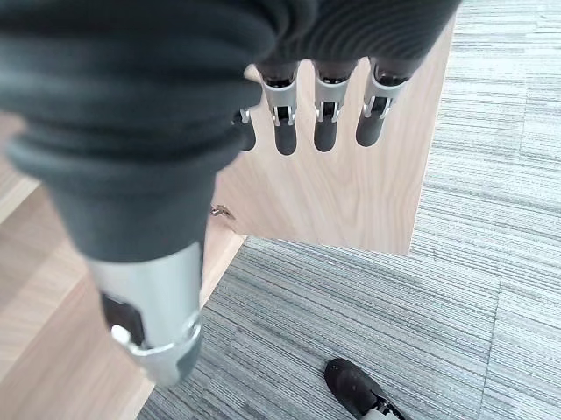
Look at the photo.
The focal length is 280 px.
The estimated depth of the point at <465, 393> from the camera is forty-six centimetres.
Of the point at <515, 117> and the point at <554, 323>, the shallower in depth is the point at <554, 323>.
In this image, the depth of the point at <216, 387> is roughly fifty-seven centimetres.
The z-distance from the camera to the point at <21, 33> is four centimetres.
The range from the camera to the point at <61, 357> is fifty-eight centimetres.
